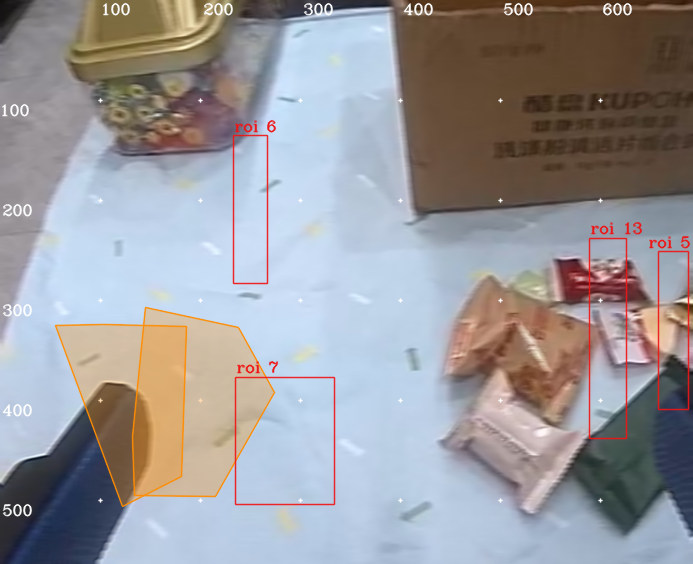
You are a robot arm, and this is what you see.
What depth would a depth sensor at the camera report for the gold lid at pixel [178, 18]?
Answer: About 418 millimeters from the camera.
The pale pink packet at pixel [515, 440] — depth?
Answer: It's about 306 millimeters away.
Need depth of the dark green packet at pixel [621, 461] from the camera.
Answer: 308 millimeters or so.
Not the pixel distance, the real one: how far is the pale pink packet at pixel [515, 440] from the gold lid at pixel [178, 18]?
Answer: ~344 millimeters
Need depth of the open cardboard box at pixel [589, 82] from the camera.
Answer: The depth is 332 millimeters.
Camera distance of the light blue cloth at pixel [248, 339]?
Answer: About 392 millimeters.
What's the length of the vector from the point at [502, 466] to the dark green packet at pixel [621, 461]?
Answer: Looks like 64 millimeters.
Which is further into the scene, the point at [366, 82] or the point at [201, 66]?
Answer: I think the point at [366, 82].
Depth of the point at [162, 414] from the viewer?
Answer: The point at [162, 414] sits about 369 millimeters away.
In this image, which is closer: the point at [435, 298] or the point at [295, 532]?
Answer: The point at [295, 532] is in front.
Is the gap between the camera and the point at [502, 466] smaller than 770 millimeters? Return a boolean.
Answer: true
